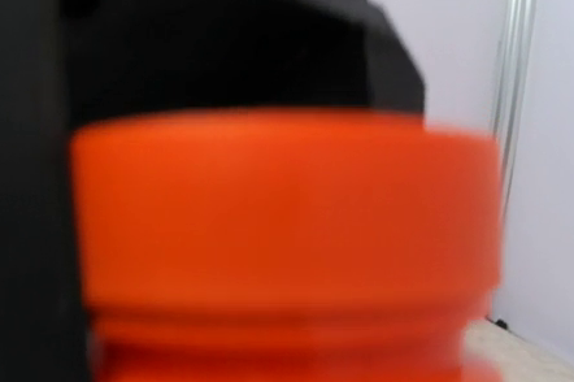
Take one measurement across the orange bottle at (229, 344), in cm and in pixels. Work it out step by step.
True size ≈ 3.4 cm
Opposite edges: (104, 344), (461, 344)
Size in pixels = 461 - 104 = 357 px
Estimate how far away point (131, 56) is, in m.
0.082
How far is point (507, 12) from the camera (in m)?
0.847
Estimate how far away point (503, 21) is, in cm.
85.4
